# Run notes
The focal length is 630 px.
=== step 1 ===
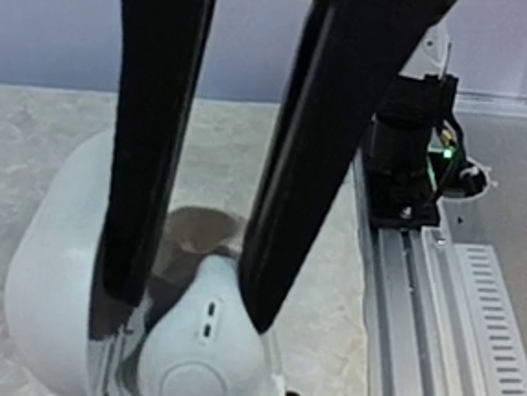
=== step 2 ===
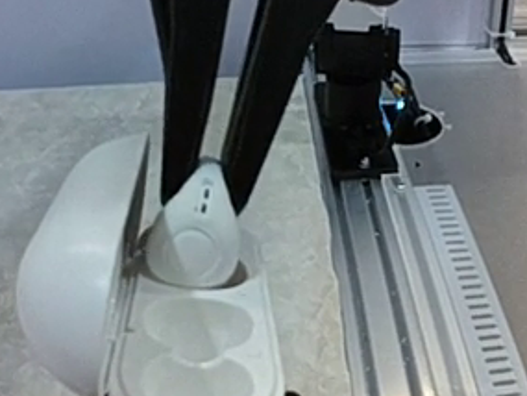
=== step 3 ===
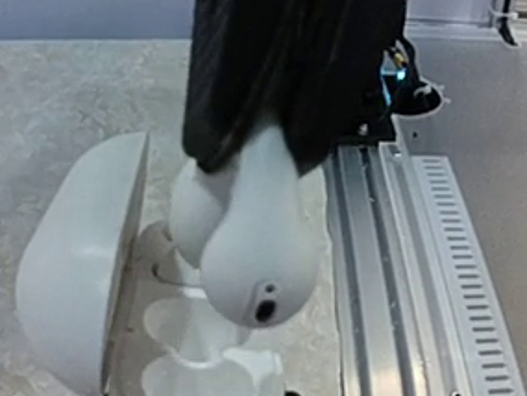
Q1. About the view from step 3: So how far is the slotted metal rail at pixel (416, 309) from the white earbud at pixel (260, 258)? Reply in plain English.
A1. distance from the slotted metal rail at pixel (416, 309) to the white earbud at pixel (260, 258) is roughly 42.4cm

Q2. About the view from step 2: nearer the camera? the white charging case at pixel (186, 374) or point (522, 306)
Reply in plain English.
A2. Looking at the white charging case at pixel (186, 374) and point (522, 306), what sits nearer the lens is the white charging case at pixel (186, 374).

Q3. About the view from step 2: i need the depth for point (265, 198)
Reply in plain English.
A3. The distance from the camera to point (265, 198) is 60.7cm.

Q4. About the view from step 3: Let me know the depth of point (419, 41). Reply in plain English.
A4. The range from the camera to point (419, 41) is 81.9cm.

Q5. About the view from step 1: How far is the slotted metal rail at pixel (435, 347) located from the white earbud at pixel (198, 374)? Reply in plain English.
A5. The real-world distance between the slotted metal rail at pixel (435, 347) and the white earbud at pixel (198, 374) is approximately 43.2cm.

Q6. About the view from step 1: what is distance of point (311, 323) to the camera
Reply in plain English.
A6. From the lens, point (311, 323) is about 49.2cm away.

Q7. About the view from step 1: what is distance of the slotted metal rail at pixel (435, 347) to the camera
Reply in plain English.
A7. Relative to the camera, the slotted metal rail at pixel (435, 347) sits at a depth of 47.3cm.

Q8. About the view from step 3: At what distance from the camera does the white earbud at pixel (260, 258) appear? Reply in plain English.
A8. The white earbud at pixel (260, 258) appears at a camera distance of 6.6cm.

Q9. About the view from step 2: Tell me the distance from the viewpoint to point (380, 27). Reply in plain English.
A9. Point (380, 27) appears at a camera distance of 61.0cm.

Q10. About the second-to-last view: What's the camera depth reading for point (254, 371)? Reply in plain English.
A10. The distance between the lens and point (254, 371) is 8.4cm.

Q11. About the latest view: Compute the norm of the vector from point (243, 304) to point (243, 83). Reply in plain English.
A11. Point (243, 304) and point (243, 83) sit about 2.4cm from each other.

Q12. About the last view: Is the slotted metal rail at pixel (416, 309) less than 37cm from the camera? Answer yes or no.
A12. No.

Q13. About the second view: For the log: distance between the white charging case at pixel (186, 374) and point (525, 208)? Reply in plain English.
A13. In the real scene, the white charging case at pixel (186, 374) and point (525, 208) are separated by 55.9cm, point to point.

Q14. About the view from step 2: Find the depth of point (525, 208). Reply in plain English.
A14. Looking through the camera, point (525, 208) is about 57.5cm away.

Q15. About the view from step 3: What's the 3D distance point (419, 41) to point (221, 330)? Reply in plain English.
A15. The 3D distance between point (419, 41) and point (221, 330) comes to 80.0cm.

